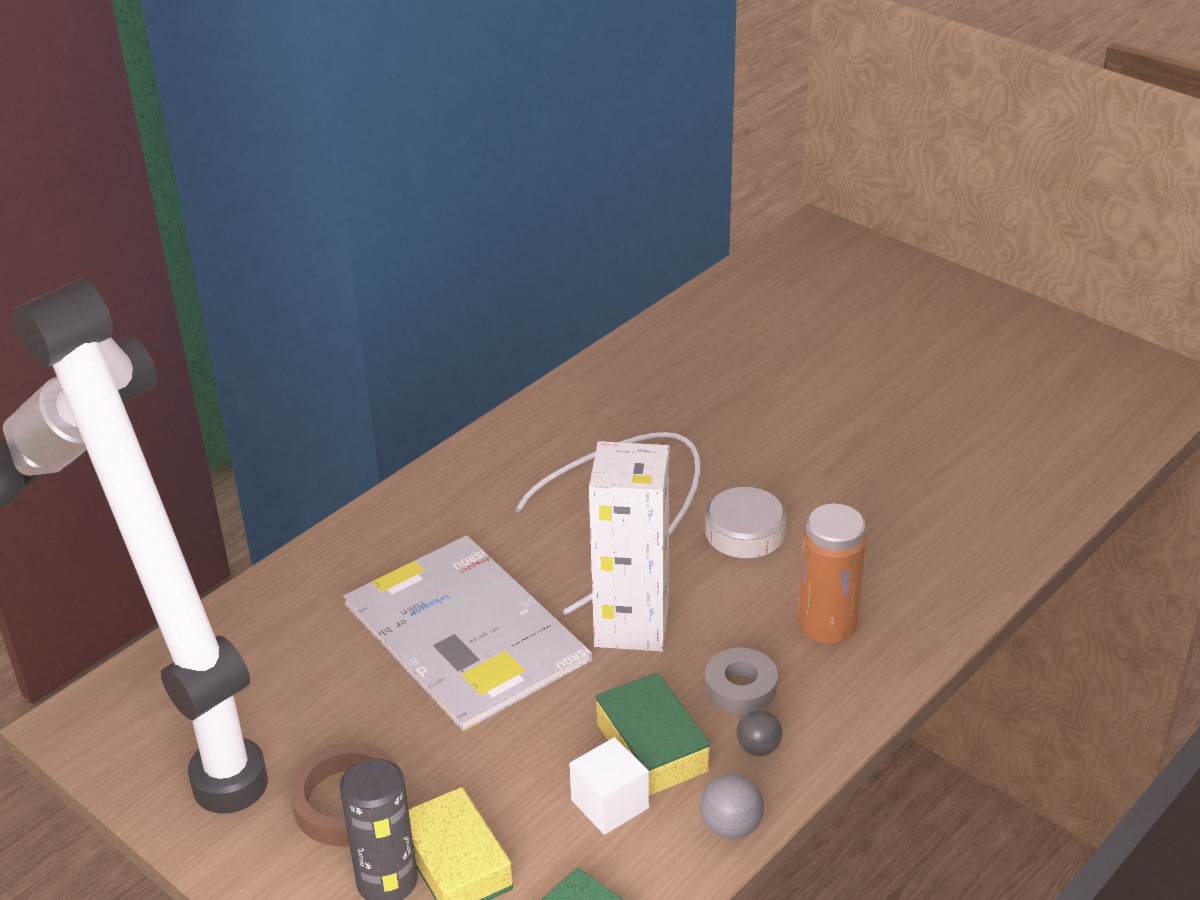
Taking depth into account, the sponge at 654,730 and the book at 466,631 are 25 centimetres apart.
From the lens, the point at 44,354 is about 135 centimetres away.
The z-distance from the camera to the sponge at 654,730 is 159 centimetres.
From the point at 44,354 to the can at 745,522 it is 76 centimetres.
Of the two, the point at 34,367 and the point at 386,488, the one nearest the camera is the point at 386,488.
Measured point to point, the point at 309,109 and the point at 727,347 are 67 centimetres apart.
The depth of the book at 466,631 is 174 centimetres.
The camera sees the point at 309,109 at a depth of 234 centimetres.
